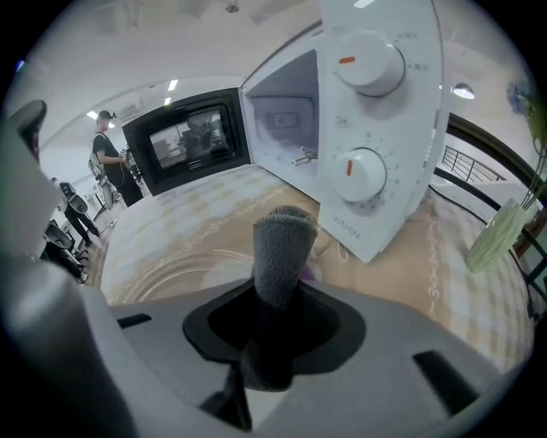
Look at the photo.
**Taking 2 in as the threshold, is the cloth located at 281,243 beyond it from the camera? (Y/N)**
Y

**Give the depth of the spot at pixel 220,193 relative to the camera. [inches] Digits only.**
11.5

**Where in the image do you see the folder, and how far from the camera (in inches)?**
folder not visible

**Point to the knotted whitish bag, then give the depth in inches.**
can't see any knotted whitish bag

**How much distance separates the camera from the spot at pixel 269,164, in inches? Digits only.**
12.7

